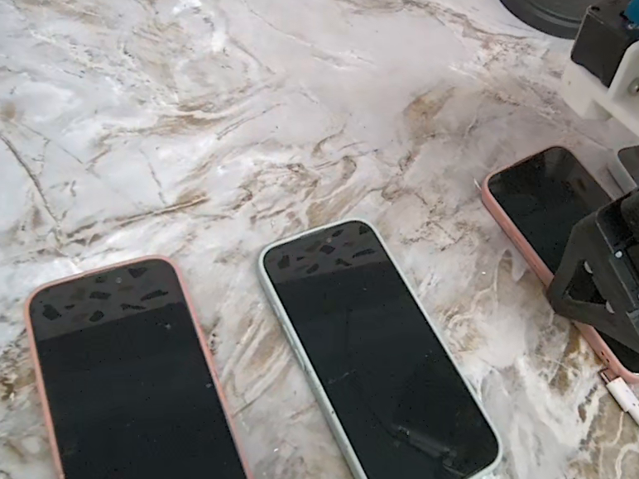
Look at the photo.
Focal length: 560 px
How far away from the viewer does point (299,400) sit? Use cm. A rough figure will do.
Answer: 27 cm
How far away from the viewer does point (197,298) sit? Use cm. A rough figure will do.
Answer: 29 cm
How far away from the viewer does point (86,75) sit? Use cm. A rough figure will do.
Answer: 36 cm
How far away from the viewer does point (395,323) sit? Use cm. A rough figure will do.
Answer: 28 cm
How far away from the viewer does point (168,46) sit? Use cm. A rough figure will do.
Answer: 39 cm
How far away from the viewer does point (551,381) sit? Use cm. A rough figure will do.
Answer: 29 cm
